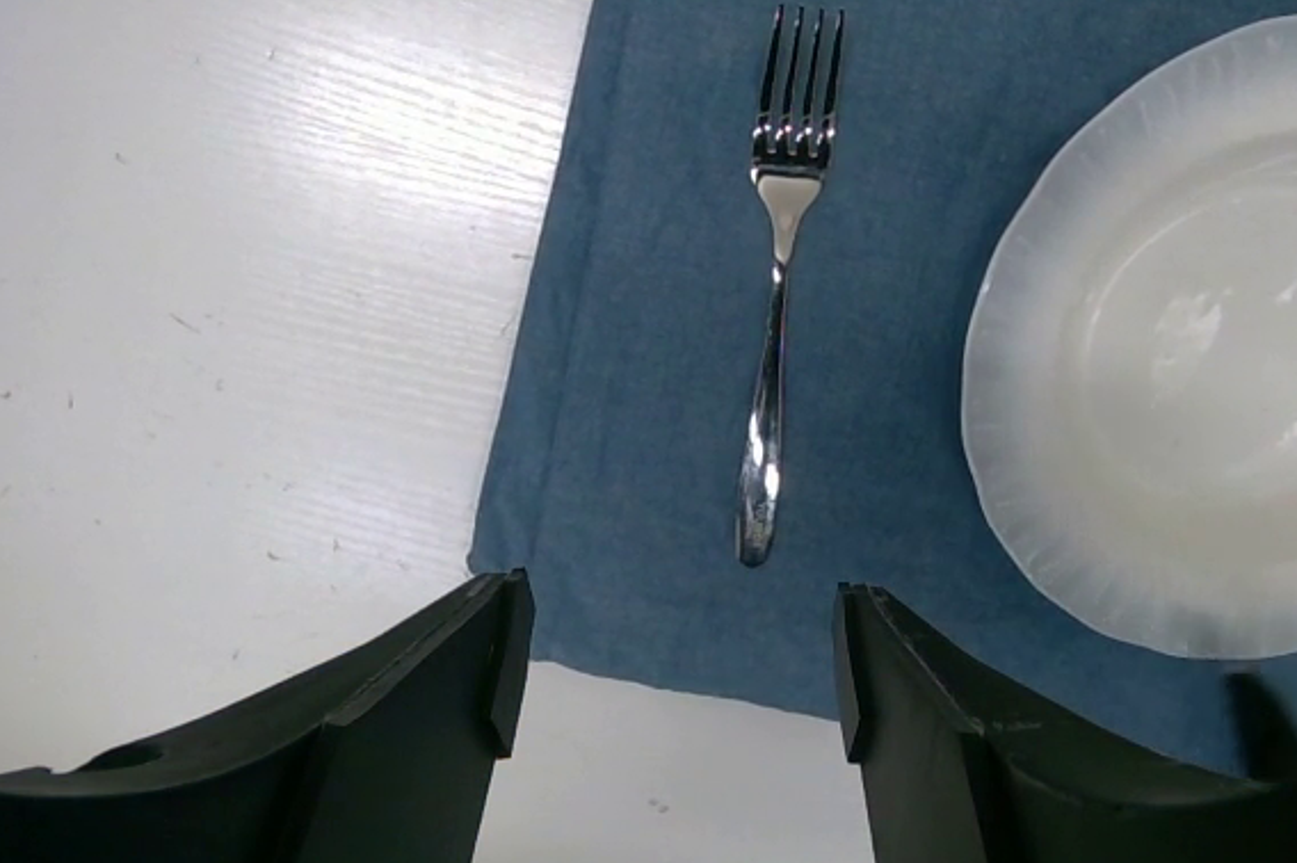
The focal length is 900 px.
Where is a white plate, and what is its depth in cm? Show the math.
Pixel: (1202, 382)
Edges: (1202, 46), (1202, 656)
Apparent span = 656 - 46 = 610 px
Actual span ~ 19.9 cm
Distance from the camera = focal length * actual span / apparent span = 900 * 19.9 / 610 = 29.4 cm
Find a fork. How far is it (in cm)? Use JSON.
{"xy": [791, 142], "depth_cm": 29.6}
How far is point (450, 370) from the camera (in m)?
0.33
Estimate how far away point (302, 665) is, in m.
0.37
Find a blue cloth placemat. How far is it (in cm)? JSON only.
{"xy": [983, 46], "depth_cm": 28.7}
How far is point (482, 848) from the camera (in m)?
0.40
